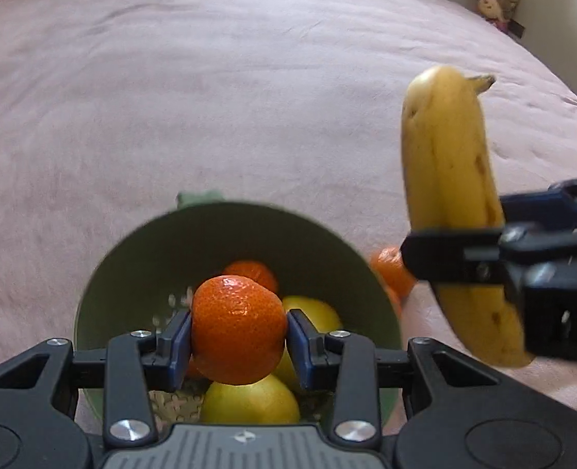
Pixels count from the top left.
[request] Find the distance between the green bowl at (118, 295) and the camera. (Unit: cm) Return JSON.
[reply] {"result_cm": 23.4}
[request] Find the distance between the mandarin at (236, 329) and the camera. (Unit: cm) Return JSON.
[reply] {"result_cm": 13.2}
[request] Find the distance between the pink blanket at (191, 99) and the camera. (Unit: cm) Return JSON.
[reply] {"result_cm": 49.4}
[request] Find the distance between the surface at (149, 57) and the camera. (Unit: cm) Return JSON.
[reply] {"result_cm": 57.1}
